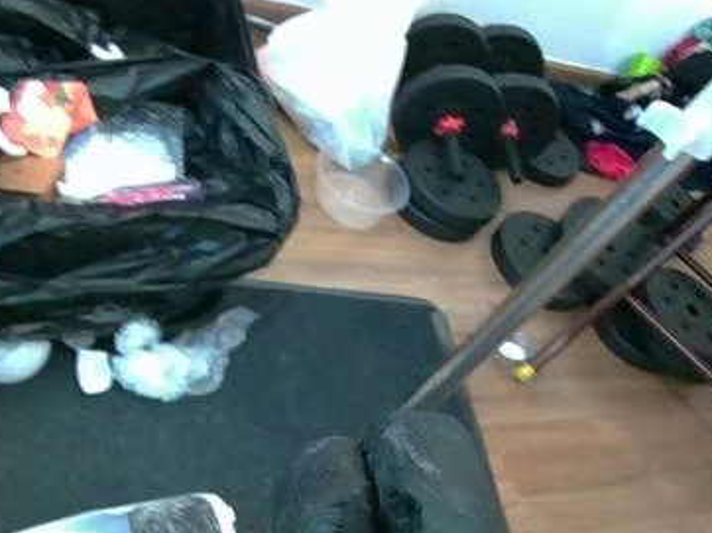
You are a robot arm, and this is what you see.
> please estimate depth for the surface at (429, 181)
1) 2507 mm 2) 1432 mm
2
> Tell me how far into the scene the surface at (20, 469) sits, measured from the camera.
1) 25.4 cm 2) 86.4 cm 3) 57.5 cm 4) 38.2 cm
2
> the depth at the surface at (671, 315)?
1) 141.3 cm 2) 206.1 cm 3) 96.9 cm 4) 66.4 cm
1
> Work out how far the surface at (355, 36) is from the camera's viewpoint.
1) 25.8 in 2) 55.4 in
2
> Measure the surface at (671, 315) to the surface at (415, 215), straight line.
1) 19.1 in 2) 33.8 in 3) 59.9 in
1
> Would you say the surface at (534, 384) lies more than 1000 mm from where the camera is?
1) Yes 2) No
1
